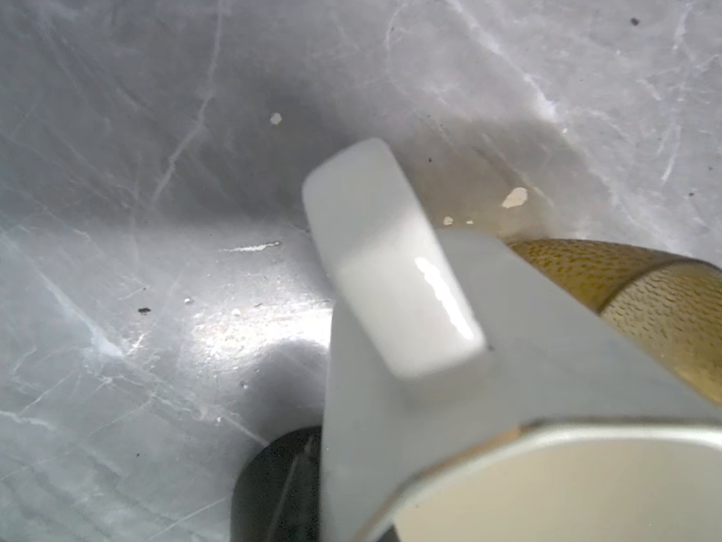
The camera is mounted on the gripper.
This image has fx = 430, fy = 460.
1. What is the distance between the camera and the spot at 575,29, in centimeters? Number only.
19.6
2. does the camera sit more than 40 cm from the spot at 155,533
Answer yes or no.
no
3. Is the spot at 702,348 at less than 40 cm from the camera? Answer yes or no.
yes
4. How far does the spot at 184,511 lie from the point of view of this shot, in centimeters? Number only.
20.9
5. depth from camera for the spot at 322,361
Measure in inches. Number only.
8.2
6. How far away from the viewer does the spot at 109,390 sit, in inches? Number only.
7.3
